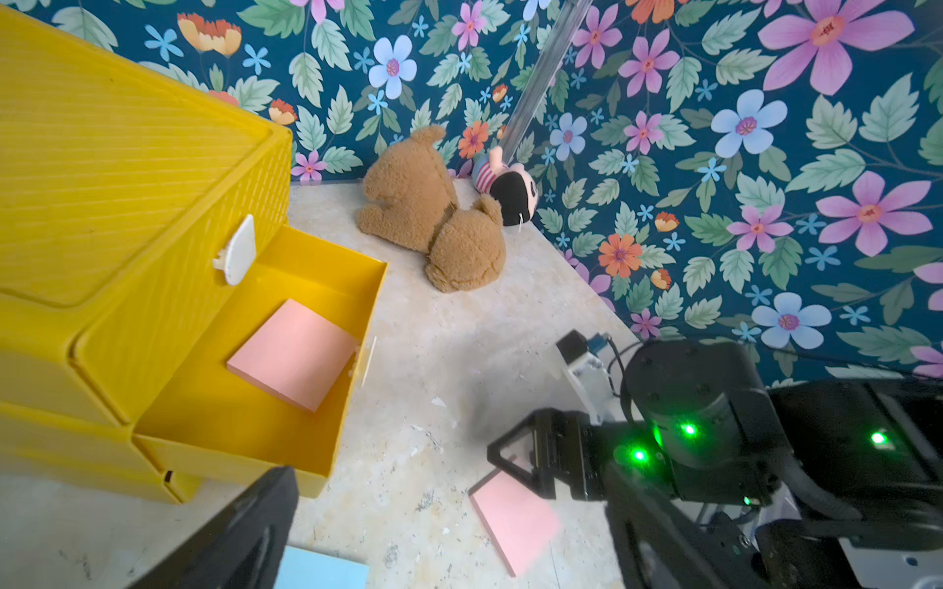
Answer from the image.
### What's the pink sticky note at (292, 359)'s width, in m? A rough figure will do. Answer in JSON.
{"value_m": 0.08}

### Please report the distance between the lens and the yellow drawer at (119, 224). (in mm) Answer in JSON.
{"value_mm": 149}

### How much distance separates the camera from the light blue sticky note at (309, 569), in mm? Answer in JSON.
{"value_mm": 265}

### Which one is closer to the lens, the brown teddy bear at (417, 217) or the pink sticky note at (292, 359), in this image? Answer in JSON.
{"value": "pink sticky note"}

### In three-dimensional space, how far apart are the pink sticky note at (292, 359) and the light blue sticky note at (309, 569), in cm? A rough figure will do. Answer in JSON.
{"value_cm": 16}

